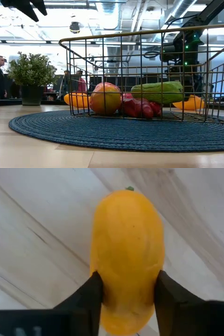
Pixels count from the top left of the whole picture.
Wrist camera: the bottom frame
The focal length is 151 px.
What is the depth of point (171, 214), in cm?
13.3
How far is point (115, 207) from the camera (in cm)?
9.1
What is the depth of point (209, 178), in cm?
12.8
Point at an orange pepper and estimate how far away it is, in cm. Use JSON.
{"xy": [127, 252], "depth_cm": 8.9}
